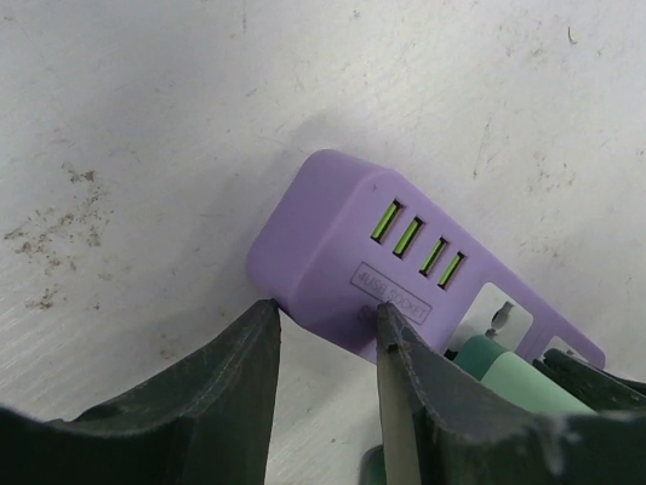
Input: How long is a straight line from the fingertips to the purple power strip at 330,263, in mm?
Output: 18
